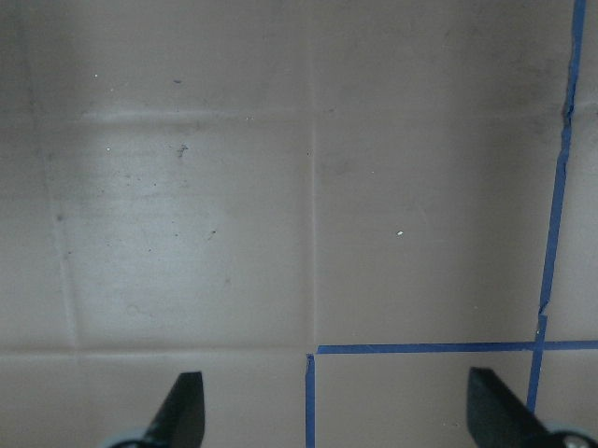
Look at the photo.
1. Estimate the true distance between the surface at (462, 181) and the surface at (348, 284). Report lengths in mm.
Approximately 147mm
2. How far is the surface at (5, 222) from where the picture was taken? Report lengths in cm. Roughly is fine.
Approximately 42cm
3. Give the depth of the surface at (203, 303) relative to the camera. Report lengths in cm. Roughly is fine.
Approximately 44cm
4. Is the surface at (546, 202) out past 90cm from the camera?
No
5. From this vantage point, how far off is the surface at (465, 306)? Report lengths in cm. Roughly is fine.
Approximately 44cm
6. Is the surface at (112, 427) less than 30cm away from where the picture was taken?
No
